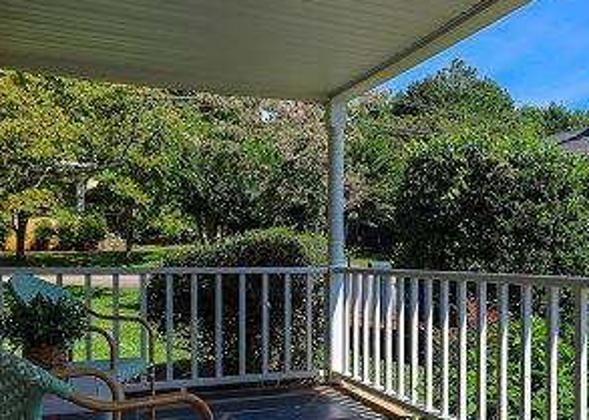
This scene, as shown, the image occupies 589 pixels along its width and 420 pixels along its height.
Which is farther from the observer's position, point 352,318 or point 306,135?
point 306,135

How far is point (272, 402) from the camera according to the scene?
467 centimetres

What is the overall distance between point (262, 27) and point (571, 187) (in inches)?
132

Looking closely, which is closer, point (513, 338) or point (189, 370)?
point (513, 338)

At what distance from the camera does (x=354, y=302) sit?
16.6 ft

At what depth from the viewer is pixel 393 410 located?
4.39 m

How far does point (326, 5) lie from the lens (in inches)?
143

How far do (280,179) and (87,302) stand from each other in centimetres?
982

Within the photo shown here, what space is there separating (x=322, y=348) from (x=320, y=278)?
0.56 m

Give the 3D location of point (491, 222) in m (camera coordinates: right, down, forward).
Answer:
(1.74, 0.11, 6.02)

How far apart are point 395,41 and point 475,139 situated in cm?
244

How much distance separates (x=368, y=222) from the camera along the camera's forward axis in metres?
15.0

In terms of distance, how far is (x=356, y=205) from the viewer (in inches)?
578

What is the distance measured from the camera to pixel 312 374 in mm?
5257

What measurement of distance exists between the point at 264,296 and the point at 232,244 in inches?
44.1

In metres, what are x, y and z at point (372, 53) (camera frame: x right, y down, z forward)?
(0.50, -0.96, 4.43)

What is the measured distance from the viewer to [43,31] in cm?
444

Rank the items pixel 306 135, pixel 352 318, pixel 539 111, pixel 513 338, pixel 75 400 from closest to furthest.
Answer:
pixel 75 400 < pixel 513 338 < pixel 352 318 < pixel 306 135 < pixel 539 111

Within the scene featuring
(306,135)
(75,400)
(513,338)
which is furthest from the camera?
(306,135)

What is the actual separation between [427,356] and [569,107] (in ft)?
124

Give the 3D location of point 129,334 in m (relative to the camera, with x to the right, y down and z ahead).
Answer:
(-1.86, 1.45, 8.27)

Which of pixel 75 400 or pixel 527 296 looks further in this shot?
pixel 527 296

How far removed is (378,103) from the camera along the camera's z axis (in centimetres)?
1967
